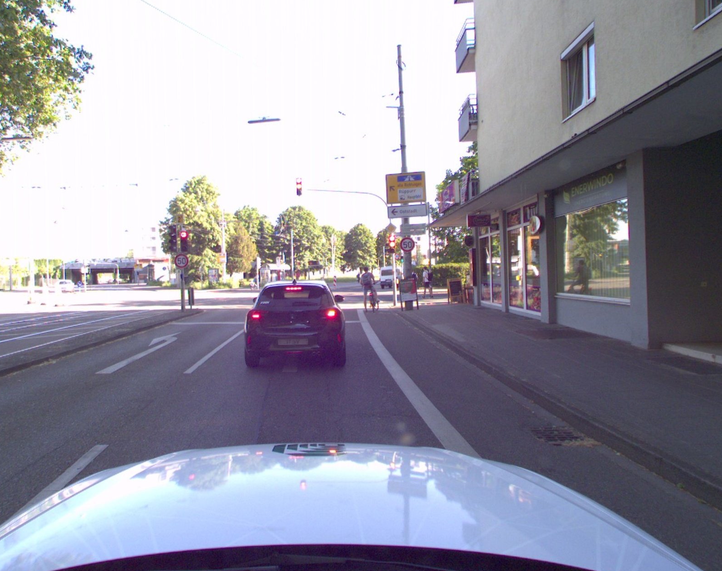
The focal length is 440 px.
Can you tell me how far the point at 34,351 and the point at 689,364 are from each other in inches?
416

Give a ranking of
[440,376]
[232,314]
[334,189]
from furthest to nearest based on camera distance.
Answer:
[334,189], [232,314], [440,376]

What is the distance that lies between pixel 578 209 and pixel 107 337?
35.9ft

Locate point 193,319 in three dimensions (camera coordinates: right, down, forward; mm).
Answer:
(-5971, 1192, 15010)

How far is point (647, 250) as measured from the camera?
25.3ft

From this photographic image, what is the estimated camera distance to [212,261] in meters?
59.6

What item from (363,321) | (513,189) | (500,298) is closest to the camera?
(513,189)

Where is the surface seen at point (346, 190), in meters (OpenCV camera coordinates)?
(-0.82, -4.40, 20.80)

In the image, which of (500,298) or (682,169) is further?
(500,298)

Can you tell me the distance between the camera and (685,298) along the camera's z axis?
7.75 m

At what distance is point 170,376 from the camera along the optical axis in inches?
253

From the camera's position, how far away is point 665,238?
25.4ft

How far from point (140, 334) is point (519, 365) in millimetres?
9214

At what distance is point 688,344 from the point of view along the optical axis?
7.53 m

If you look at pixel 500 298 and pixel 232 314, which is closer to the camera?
pixel 500 298

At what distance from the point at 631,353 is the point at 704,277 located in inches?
68.8

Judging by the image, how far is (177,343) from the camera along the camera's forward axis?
9.75 metres

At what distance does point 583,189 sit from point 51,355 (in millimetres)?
10930

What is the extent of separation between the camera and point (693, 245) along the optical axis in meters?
7.74

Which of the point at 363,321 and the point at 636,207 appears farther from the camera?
the point at 363,321

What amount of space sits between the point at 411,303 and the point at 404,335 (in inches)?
440

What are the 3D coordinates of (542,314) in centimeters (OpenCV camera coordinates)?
(438, 68, 1168)

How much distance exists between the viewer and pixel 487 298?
16.6 meters
